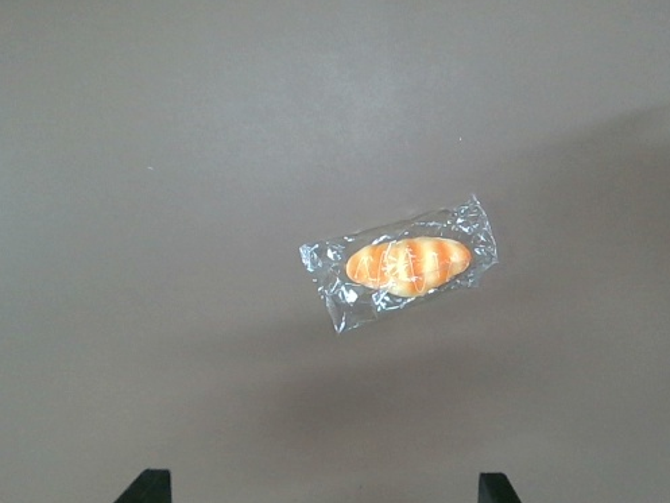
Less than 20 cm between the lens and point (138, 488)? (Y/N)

Y

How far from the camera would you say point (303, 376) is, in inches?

That's 24 in.

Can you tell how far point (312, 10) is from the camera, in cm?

Somewhere near 56 cm.

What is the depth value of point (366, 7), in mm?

554 mm from the camera.

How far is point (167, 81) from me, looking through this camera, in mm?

569 mm, roughly.

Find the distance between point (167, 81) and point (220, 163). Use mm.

Around 99 mm, point to point.

